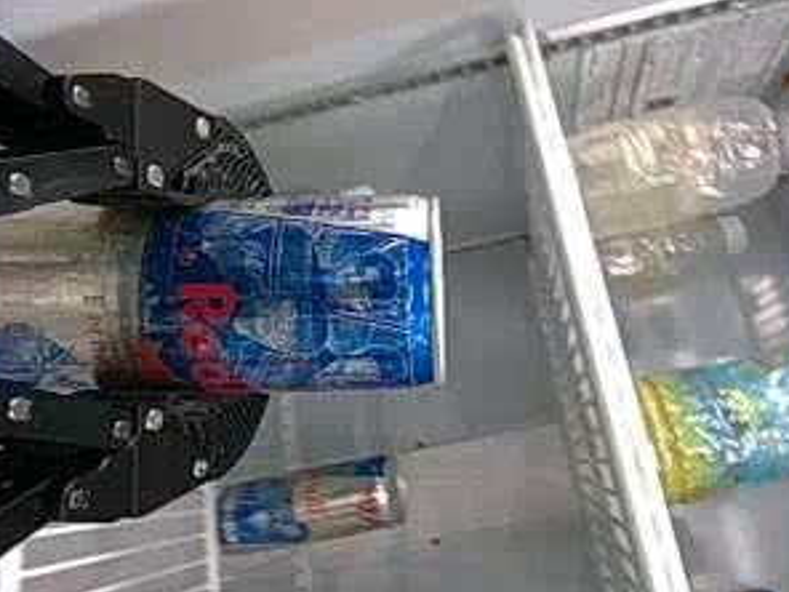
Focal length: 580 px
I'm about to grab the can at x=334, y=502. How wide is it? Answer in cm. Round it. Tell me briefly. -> 5 centimeters, roughly.
